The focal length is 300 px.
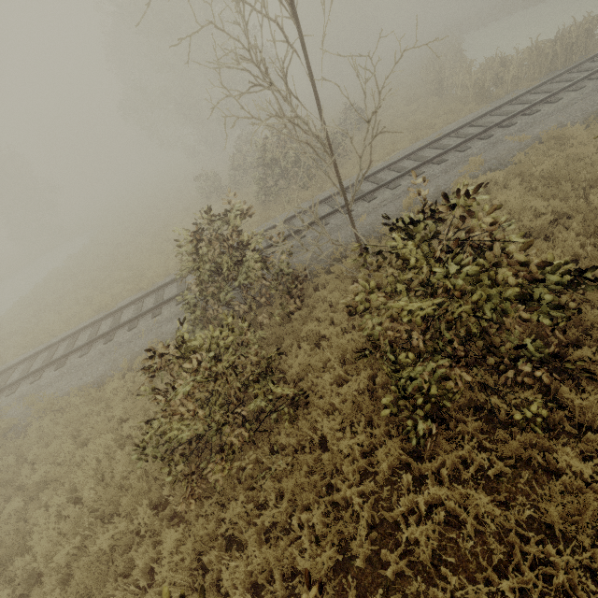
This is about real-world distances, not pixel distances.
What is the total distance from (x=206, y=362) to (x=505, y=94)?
65.7 ft

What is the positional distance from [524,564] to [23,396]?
14.3 m

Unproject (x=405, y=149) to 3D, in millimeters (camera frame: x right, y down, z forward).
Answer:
(5191, -7231, 14508)

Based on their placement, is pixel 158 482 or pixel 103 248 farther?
pixel 103 248

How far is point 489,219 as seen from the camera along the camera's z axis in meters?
3.61

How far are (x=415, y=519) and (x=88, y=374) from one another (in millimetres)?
10712

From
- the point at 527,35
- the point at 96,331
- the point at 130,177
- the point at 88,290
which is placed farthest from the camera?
the point at 130,177

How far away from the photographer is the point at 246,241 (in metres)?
8.45

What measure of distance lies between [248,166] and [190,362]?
18.8 metres

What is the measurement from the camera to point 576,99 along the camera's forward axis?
37.2ft

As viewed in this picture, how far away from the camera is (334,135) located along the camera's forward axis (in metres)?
16.3

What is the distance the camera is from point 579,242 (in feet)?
22.4

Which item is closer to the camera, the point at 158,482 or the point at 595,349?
the point at 595,349

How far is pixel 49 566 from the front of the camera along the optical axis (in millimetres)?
5633

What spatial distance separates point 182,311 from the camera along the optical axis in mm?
10789

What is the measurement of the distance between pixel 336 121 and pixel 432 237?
26491 millimetres

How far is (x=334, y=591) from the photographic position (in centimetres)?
420

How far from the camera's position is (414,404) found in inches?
173

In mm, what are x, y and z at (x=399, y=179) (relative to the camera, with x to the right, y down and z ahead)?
(3934, -4666, 11711)

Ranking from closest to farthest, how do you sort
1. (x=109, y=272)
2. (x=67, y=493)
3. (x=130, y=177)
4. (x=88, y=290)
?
(x=67, y=493) → (x=88, y=290) → (x=109, y=272) → (x=130, y=177)
